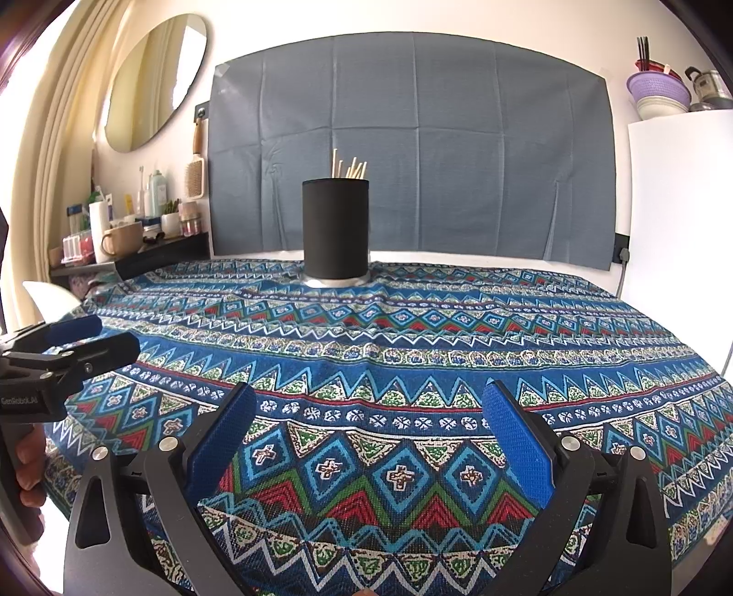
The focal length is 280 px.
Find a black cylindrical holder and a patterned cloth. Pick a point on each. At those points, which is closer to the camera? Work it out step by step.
Black cylindrical holder: pixel (334, 203), depth ≈ 39.2 cm
Patterned cloth: pixel (367, 472), depth ≈ 12.7 cm
Comparison: 12.7 < 39.2
Closer: patterned cloth
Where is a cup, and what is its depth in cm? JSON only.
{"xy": [128, 236], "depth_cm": 43.8}
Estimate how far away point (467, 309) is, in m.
0.346
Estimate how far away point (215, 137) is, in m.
0.622
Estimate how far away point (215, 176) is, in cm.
66.6
